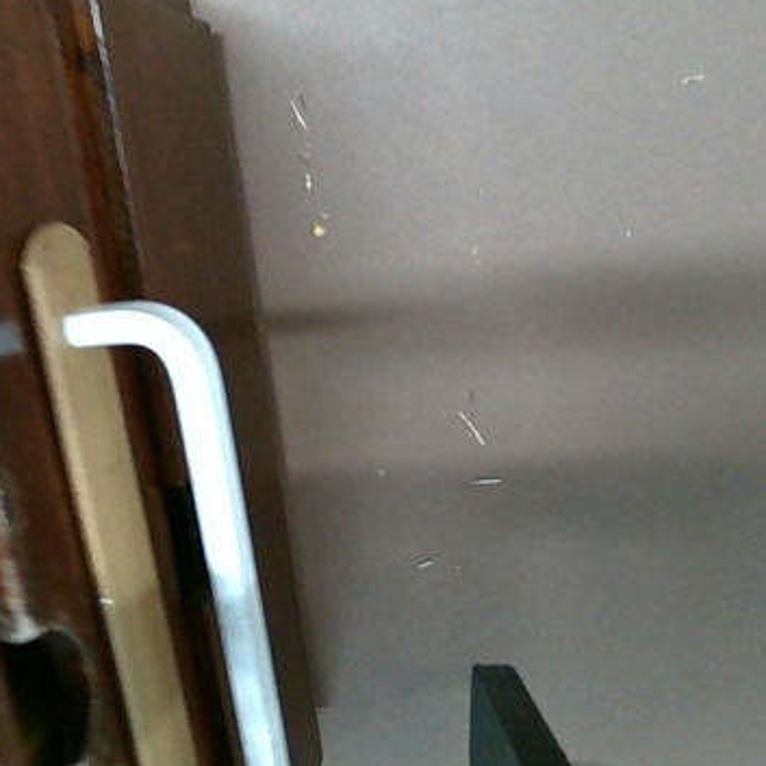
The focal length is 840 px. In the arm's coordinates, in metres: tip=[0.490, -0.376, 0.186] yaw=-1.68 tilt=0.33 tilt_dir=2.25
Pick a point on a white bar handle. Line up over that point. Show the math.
White bar handle: pixel (218, 554)
Where the gripper would land: (363, 372)
Gap right in the image ~ -0.014 m
Gap up in the image ~ 0.006 m (measured in the arm's xy plane; from this camera angle, the point appears below the landing spot)
Image right, in the arm's axes = (cos(yaw), sin(yaw)) = (cos(-1.68), sin(-1.68)) = (-0.109, -0.994)
Image up, in the arm's axes = (-sin(yaw), cos(yaw)) = (0.994, -0.109)
Move = gap right * image right + gap up * image up = -0.014 * (-0.109, -0.994) + 0.006 * (0.994, -0.109) = (0.007, 0.013) m
Target = tip + move = (0.490, -0.376) + (0.007, 0.013) = (0.497, -0.363) m
Length of the move = sqrt(0.007**2 + 0.013**2) = 0.015 m
Lined up already (within 0.02 m)? 0.015 < 0.02, so yes
